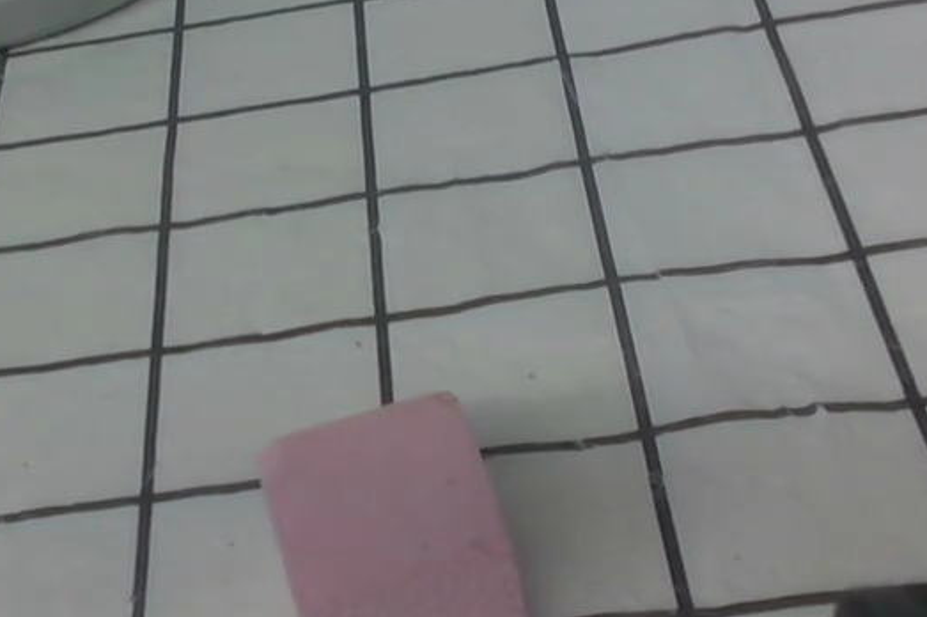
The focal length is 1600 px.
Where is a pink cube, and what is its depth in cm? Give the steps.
Location: (394, 552)
Opposite edges: (289, 586), (503, 522)
Size in pixels = √((503 - 289)² + (586 - 522)²) = 223 px
True size ≈ 3.5 cm
Depth = focal length × true size / size in pixels = 1600 × 3.5 / 223 = 25.1 cm
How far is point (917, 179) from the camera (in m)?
0.332
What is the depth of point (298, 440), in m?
0.267
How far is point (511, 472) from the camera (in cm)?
30.0
